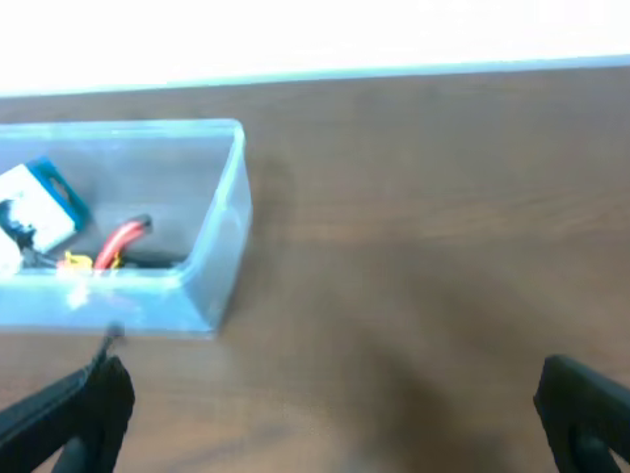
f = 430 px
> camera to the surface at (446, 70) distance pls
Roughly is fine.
Roughly 0.62 m.
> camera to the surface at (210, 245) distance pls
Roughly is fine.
Roughly 0.33 m.
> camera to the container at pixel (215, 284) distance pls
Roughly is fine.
Roughly 0.37 m.
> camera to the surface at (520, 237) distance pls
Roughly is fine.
Roughly 0.40 m.
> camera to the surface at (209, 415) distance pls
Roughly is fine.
Roughly 0.32 m.
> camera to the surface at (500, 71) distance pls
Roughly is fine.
Roughly 0.60 m.
